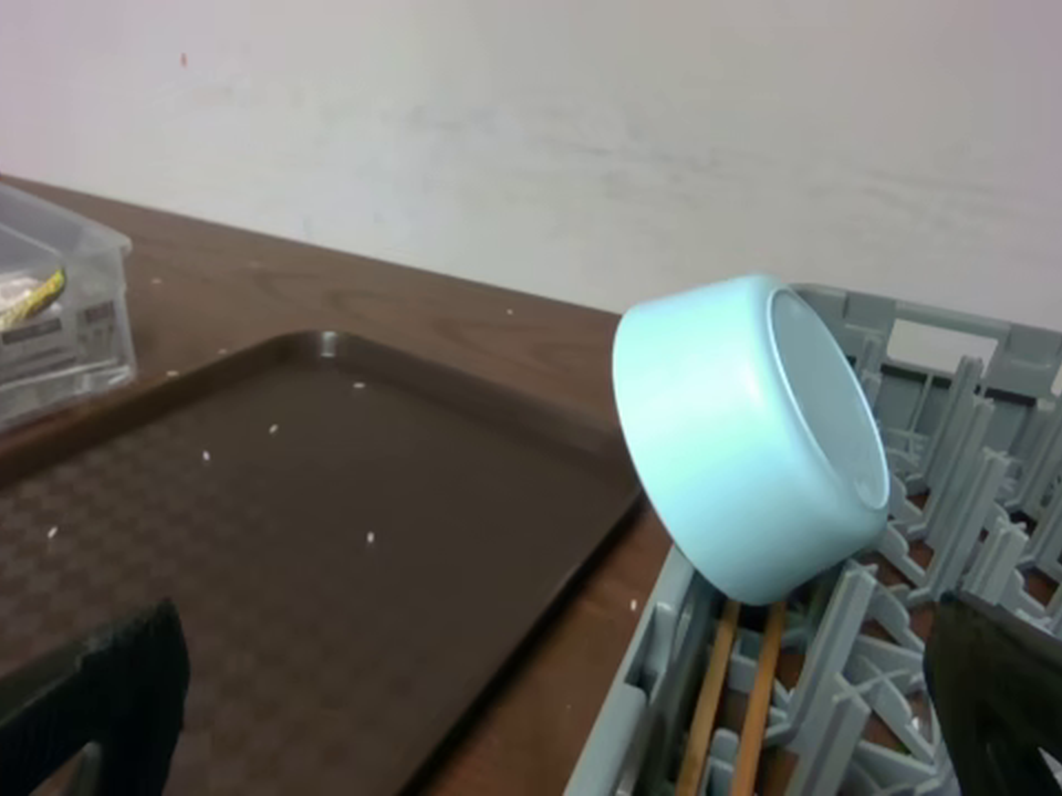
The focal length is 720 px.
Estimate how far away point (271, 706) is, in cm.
27.5
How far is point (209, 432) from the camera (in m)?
0.433
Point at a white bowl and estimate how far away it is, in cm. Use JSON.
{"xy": [742, 407], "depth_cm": 21.2}
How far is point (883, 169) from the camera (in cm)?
52.0
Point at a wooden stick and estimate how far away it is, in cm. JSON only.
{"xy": [698, 739], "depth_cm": 25.4}
